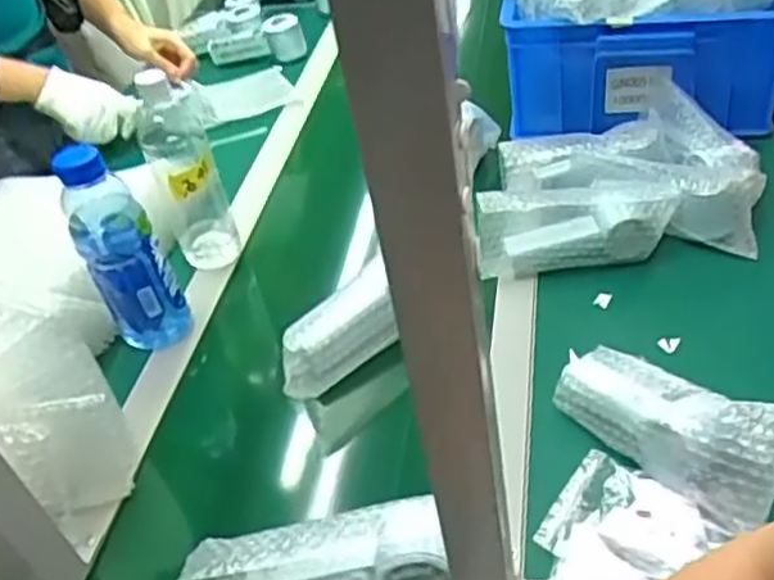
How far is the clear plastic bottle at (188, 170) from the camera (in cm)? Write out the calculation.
Endpoints: (150, 68), (214, 269)
Real span ≈ 22.7 cm
Apparent span = √((214 - 150)² + (269 - 68)²) = 211 px
Focal length ≈ 810 px
Depth = focal length × real span / apparent span = 810 × 22.7 / 211 = 87.1 cm
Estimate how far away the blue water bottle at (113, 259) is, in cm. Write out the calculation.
Endpoints: (68, 145), (168, 346)
Real span ≈ 21.9 cm
Apparent span = √((168 - 68)² + (346 - 145)²) = 225 px
Depth = focal length × real span / apparent span = 810 × 21.9 / 225 = 78.8 cm
